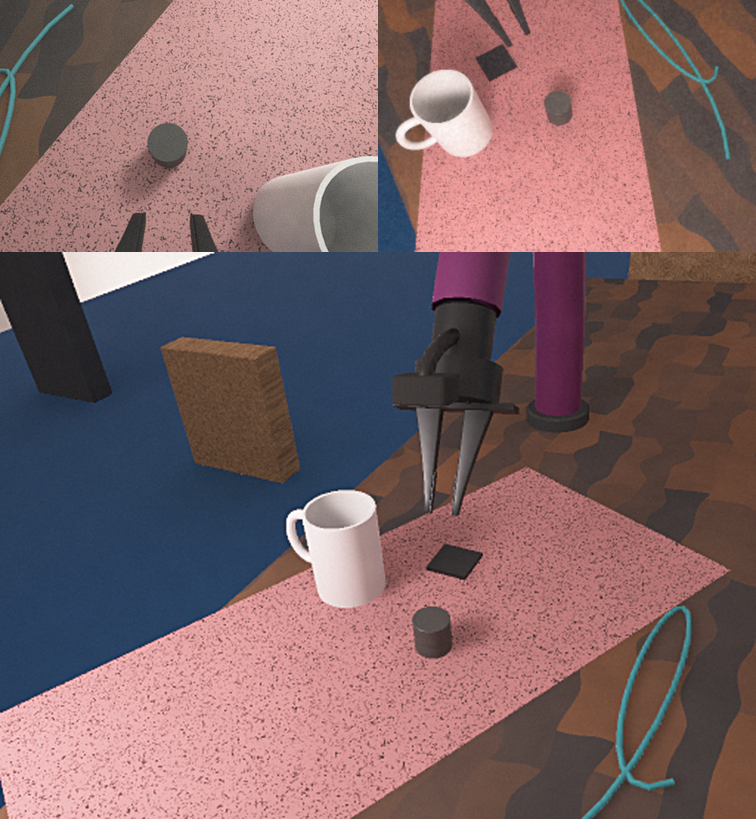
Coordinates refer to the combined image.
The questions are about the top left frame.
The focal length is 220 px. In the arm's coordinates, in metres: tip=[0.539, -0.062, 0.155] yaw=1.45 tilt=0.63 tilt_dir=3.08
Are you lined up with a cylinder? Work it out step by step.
Cylinder: pixel (167, 144)
Going straight down, the gripper lands at: (173, 209)
Offset right in the image ≈ -0.005 m
Offset up in the image ≈ 0.055 m
Image right, in the arm's axes = (cos(yaw), sin(yaw)) = (cos(1.45), sin(1.45)) = (0.121, 0.993)
Image up, in the arm's axes = (-sin(yaw), cos(yaw)) = (-0.993, 0.121)
Move = offset right · image right + offset up · image up = -0.005 · (0.121, 0.993) + 0.055 · (-0.993, 0.121) = (-0.055, 0.002) m
Target = tip + move = (0.539, -0.062) + (-0.055, 0.002) = (0.484, -0.060) m
Length of the move = √((-0.055)² + 0.002²) = 0.055 m
Lined up (within 0.02 m)? 0.055 ≥ 0.02, so no
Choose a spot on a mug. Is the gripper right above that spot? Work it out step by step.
Mug: pixel (345, 214)
Going straight down, the gripper lands at: (173, 209)
Offset right in the image ≈ 0.146 m
Offset up in the image ≈ 0.001 m
Image right, in the arm's axes = (cos(yaw), sin(yaw)) = (cos(1.45), sin(1.45)) = (0.121, 0.993)
Image up, in the arm's axes = (-sin(yaw), cos(yaw)) = (-0.993, 0.121)
Move = offset right · image right + offset up · image up = 0.146 · (0.121, 0.993) + 0.001 · (-0.993, 0.121) = (0.017, 0.145) m
Target = tip + move = (0.539, -0.062) + (0.017, 0.145) = (0.556, 0.083) m
Length of the move = √(0.017² + 0.145²) = 0.146 m
Lined up (within 0.02 m)? 0.146 ≥ 0.02, so no
